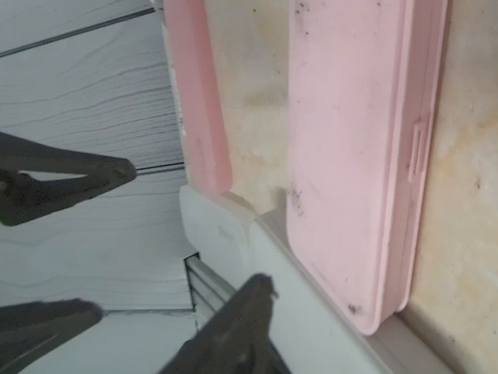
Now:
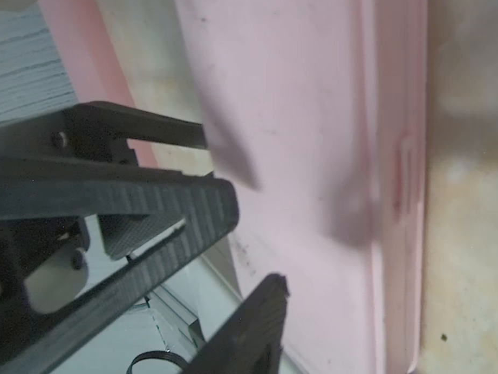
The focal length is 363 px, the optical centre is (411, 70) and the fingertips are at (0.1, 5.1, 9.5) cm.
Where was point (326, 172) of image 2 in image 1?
[367, 134]
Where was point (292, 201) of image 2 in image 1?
[341, 155]
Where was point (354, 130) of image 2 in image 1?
[390, 107]
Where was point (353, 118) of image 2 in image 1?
[390, 100]
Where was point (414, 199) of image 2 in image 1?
[419, 167]
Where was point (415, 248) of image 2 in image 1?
[416, 205]
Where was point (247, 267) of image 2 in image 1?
[297, 210]
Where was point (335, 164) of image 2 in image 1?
[374, 129]
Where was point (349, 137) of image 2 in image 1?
[386, 112]
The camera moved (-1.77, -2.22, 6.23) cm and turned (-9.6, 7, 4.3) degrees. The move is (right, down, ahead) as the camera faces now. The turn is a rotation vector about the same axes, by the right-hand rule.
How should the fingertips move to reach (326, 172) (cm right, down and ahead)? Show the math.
Same point in image 1: (367, 134)
Lens distortion: small
Without the rotation = (367, 134) rotated by (9.6, -7, -4.3) degrees = (325, 78)
Disparity in y = 78 − 172 = -94 px
Pixels from centre = 78 − 70 = 8 px
Depth = (focal length × move down − pixels from centre × move ahead) ÷ disparity = (363 × (-2.22) − 8 × 6.23) ÷ (-94) = (-805.86 − 49.84) ÷ (-94) = -855.7 ÷ (-94) = 9.1 cm
Right of the camera ≈ -2.1 cm
Down from the camera ≈ 2.4 cm
Offset = (right, down, depth) − fingertips = (-2.1, 2.4, 9.1) − (0.1, 5.1, 9.5) = (-2.2, -2.7, -0.4) cm
Would closing now pinch that exact spot? no
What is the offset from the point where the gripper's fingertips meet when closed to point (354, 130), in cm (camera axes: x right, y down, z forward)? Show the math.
Same point in image 1: (390, 107)
Lens distortion: small
Without the rotation = (390, 107) rotated by (9.6, -7, -4.3) degrees = (346, 49)
Disparity in y = 49 − 130 = -81 px
Pixels from centre = 49 − 70 = -21 px
Depth = (focal length × move down − pixels from centre × move ahead) ÷ disparity = (363 × (-2.22) − (-21) × 6.23) ÷ (-81) = (-805.86 − (-130.83)) ÷ (-81) = -675.03 ÷ (-81) = 8.3 cm
Right of the camera = (x − centre x) × depth ÷ focal length = (354 − 411) × 8.3 ÷ 363 = -1.3 cm
Down from the camera = (y − centre y) × depth ÷ focal length = (130 − 70) × 8.3 ÷ 363 = 1.4 cm
Offset = (right, down, depth) − fingertips = (-1.3, 1.4, 8.3) − (0.1, 5.1, 9.5) = (-1.4, -3.7, -1.2) cm
Would closing now pinch that exact spot? no
